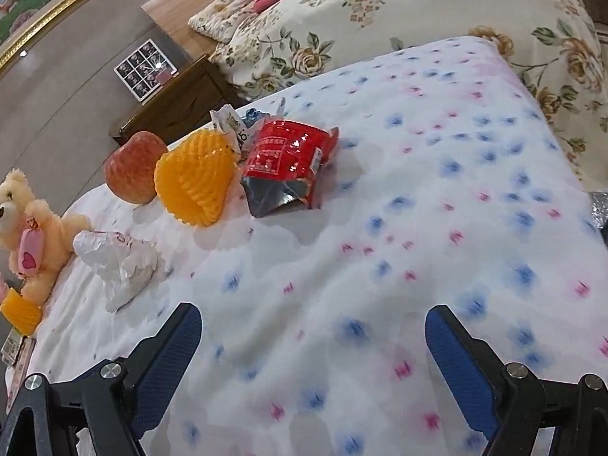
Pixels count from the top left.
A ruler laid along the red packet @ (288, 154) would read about 7 cm.
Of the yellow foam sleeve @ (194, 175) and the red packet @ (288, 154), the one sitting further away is the yellow foam sleeve.
